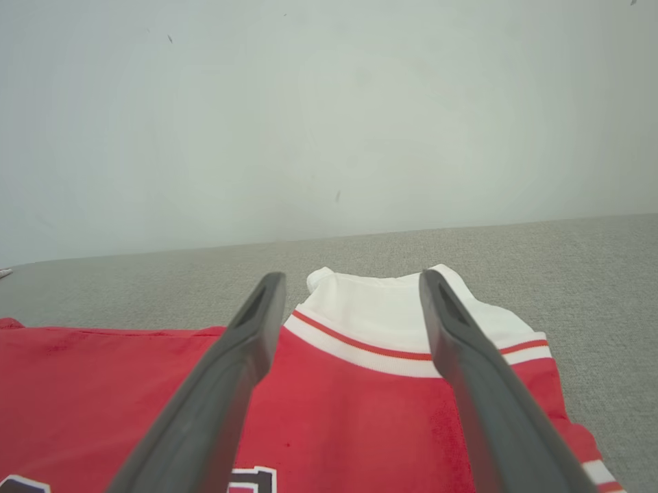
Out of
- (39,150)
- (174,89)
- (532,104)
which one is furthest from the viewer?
(39,150)

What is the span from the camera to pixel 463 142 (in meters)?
0.453

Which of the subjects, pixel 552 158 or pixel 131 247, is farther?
pixel 131 247

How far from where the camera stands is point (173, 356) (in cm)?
24.3

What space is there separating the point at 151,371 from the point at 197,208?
15.60 inches

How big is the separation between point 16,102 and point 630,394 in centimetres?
83.5

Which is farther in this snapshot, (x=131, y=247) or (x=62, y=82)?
(x=131, y=247)

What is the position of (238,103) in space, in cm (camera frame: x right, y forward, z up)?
(-12.5, 50.0, 19.9)

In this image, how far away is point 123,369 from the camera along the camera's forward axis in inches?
9.57

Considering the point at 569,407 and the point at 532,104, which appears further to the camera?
the point at 532,104

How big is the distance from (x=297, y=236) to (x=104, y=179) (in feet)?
1.102

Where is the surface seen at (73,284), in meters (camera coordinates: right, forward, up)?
(-0.289, 0.405, -0.044)

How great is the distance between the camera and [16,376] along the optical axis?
0.257m

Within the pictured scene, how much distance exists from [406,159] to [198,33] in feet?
1.047

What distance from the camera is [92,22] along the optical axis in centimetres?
49.8

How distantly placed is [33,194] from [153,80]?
0.347 metres

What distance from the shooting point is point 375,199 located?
51.6 cm

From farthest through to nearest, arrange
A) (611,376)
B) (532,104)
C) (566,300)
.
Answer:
(532,104) > (566,300) > (611,376)

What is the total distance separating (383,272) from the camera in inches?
11.53

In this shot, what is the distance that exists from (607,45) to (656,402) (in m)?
0.422

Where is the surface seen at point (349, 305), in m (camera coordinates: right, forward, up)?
(0.015, 0.227, -0.040)

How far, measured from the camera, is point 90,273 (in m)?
0.429

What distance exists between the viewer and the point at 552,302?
218mm
